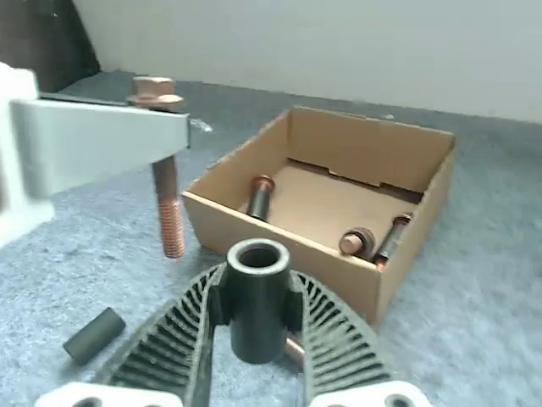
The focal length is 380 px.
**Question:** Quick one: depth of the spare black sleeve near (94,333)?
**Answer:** 23.6 centimeters.

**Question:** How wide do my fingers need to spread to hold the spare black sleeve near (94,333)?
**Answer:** 1.8 centimeters.

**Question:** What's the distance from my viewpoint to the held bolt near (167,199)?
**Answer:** 16.0 centimeters.

